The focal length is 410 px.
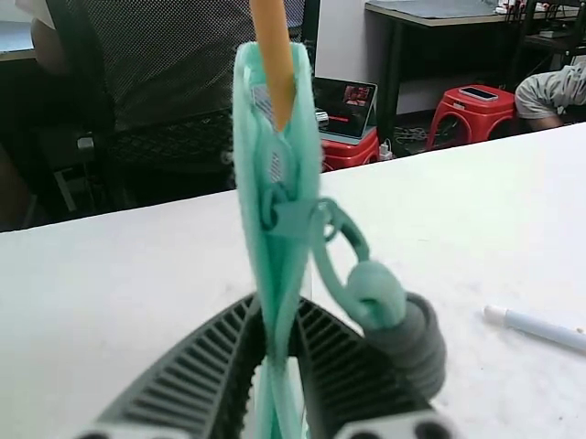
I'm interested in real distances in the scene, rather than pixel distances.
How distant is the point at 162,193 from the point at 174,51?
0.291 meters

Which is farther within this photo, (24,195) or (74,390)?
(24,195)

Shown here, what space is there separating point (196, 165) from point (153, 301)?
57.9cm

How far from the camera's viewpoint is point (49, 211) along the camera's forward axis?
1501 mm

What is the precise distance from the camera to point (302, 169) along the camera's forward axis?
0.102 m

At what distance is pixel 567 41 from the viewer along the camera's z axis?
6.502 feet

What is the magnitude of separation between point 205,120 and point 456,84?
246.3 cm

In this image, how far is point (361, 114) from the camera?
1.400m

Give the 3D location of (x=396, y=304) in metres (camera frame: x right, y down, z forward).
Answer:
(0.025, 0.020, 0.101)

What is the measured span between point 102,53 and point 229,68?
9.68 inches

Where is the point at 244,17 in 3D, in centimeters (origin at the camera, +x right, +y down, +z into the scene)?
(-10.1, -41.1, 84.0)

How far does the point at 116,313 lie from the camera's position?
1.132 ft

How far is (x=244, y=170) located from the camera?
106 mm

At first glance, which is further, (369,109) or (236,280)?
(369,109)

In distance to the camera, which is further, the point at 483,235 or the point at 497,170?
the point at 497,170

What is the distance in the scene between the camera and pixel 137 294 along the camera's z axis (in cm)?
36.3

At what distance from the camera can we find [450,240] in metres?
0.412
